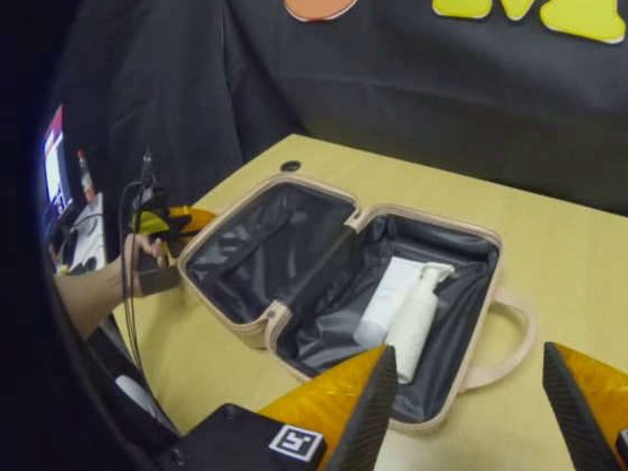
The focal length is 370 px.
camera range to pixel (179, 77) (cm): 77.7
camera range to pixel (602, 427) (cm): 6.7
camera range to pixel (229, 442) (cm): 8.2
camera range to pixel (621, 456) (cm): 5.0
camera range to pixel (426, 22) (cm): 56.1
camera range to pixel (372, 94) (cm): 70.6
